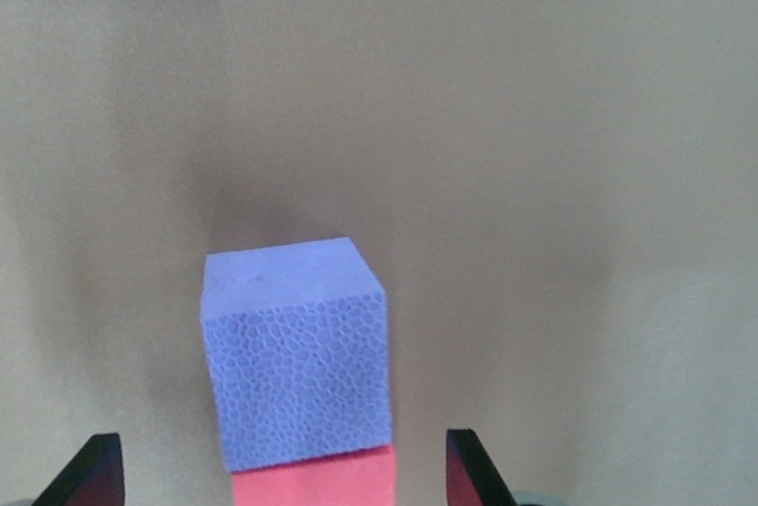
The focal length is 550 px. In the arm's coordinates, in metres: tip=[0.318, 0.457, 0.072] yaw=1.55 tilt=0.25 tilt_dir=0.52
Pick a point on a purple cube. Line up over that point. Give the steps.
Purple cube: at (298, 352)
Where the gripper would land: (282, 418)
Offset right in the picture ≈ 0.006 m
Offset up in the picture ≈ 0.023 m
Picture right, in the arm's axes = (cos(yaw), sin(yaw)) = (cos(1.55), sin(1.55)) = (0.021, 1.000)
Picture up, in the arm's axes = (-sin(yaw), cos(yaw)) = (-1.000, 0.021)
Move = offset right * picture right + offset up * picture up = 0.006 * (0.021, 1.000) + 0.023 * (-1.000, 0.021) = (-0.023, 0.006) m
Goal = tip + move = (0.318, 0.457) + (-0.023, 0.006) = (0.295, 0.463) m
Distance to move = sqrt((-0.023)^2 + 0.006^2) = 0.024 m
Lined up before the move (within 0.02 m)? 0.024 >= 0.02, so no
